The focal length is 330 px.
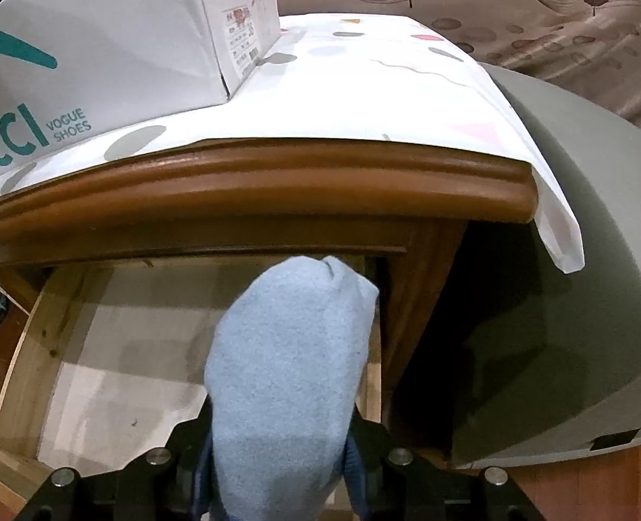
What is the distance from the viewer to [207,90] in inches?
5.42

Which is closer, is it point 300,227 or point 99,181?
point 99,181

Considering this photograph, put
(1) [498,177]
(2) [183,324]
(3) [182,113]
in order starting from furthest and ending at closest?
(2) [183,324] → (3) [182,113] → (1) [498,177]

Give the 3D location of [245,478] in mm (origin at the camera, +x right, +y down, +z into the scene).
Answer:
(-20, 62, 76)

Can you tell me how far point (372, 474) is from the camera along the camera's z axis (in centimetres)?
6.8

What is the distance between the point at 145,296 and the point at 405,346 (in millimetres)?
291

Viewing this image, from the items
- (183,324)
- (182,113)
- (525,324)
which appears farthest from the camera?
(183,324)

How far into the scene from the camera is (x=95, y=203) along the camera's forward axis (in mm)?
123

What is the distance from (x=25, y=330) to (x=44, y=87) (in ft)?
0.892

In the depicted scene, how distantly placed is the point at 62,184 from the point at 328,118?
129 millimetres

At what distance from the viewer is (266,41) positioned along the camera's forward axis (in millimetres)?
221

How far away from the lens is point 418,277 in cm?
20.3

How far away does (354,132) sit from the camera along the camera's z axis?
0.110 meters

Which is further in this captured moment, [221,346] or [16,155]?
[16,155]

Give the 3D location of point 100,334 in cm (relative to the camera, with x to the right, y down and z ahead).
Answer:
(-25.4, 8.0, 31.1)

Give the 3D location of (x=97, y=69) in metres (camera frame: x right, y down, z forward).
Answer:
(-0.106, -0.103, 0.117)

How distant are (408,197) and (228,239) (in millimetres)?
106

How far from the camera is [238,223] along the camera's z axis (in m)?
0.170

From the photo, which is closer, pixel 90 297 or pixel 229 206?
pixel 229 206

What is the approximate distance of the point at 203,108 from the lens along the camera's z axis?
0.470ft

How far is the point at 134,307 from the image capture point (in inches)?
13.14

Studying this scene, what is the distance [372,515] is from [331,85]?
0.173 meters

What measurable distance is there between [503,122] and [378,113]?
63 mm
